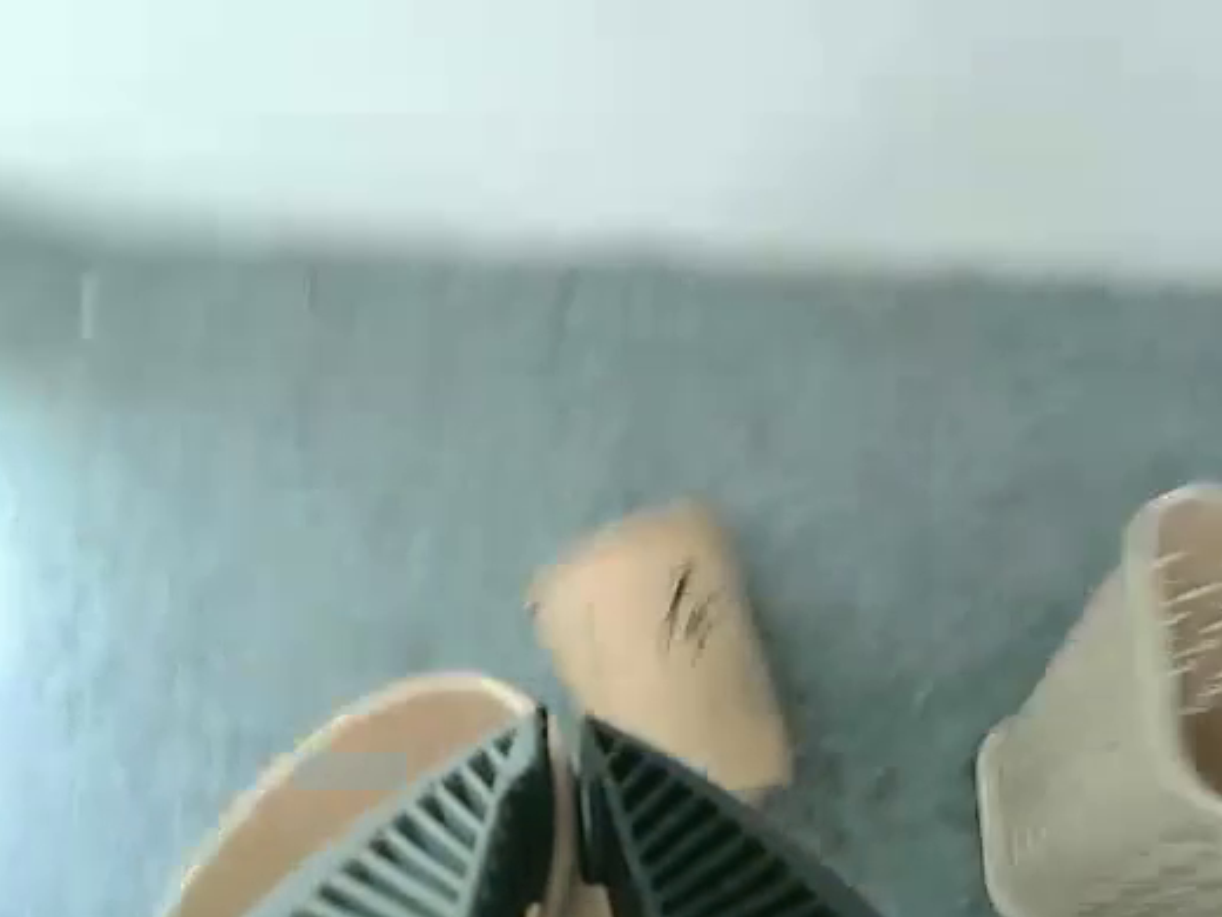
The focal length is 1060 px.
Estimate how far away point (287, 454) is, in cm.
43.2
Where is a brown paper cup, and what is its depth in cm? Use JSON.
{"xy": [640, 612], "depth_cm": 32.7}
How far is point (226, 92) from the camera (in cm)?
47.0
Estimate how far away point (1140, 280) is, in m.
0.429
